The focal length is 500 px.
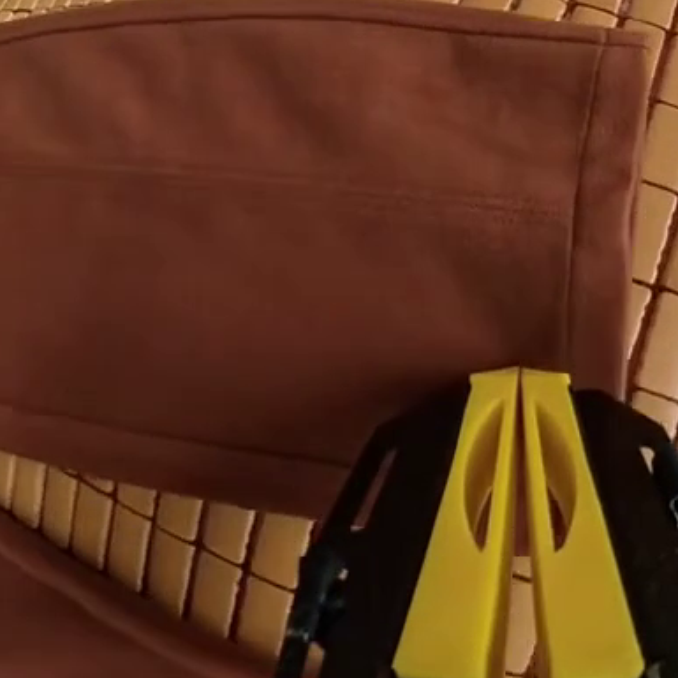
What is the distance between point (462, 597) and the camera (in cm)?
6.4

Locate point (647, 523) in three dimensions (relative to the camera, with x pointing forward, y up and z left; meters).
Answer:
(0.064, -0.030, -0.047)

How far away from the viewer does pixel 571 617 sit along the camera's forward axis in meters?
0.056

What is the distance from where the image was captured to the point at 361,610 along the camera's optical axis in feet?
0.219

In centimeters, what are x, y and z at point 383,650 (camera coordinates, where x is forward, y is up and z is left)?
(6.0, -4.2, -0.3)

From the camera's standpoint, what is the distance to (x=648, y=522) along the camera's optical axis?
0.064 meters

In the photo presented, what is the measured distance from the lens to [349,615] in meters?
0.066

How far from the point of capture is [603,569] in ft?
0.199

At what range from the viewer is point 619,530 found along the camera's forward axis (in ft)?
0.214

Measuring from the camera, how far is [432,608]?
6.4 cm

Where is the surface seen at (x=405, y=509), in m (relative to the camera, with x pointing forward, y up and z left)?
(0.081, -0.029, -0.010)

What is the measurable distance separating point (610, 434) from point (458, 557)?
40 millimetres

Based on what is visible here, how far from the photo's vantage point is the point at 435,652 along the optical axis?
0.058 m
